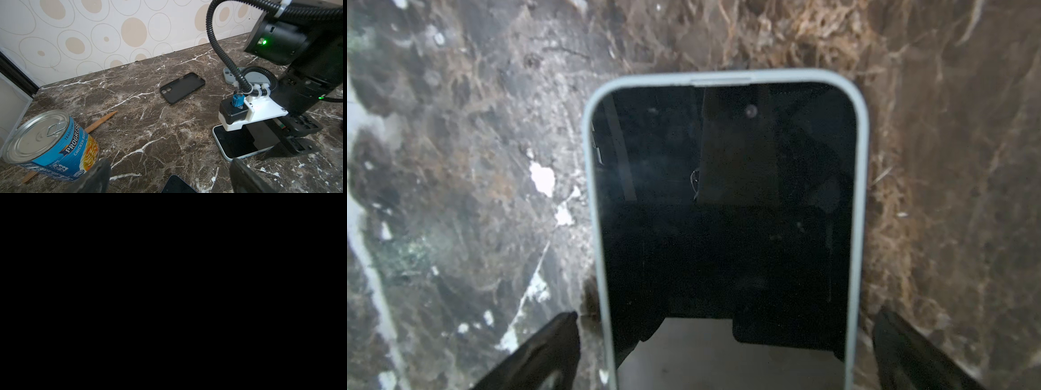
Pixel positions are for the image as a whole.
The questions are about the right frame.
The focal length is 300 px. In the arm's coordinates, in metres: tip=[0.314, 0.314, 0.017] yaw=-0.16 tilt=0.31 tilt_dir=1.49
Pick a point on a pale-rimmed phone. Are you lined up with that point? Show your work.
Pale-rimmed phone: pixel (723, 192)
Where the gripper would land: (722, 319)
Offset right in the image: about 0.001 m
Offset up in the image: about 0.041 m
Image right, in the arm's axes = (cos(yaw), sin(yaw)) = (cos(-0.16), sin(-0.16)) = (0.987, -0.159)
Image up, in the arm's axes = (-sin(yaw), cos(yaw)) = (0.159, 0.987)
Move = offset right * image right + offset up * image up = 0.001 * (0.987, -0.159) + 0.041 * (0.159, 0.987) = (0.008, 0.040) m
Goal = tip + move = (0.314, 0.314) + (0.008, 0.040) = (0.322, 0.354) m
Length of the move = sqrt(0.008^2 + 0.040^2) = 0.041 m
Lined up (within 0.02 m)? 0.041 >= 0.02, so no
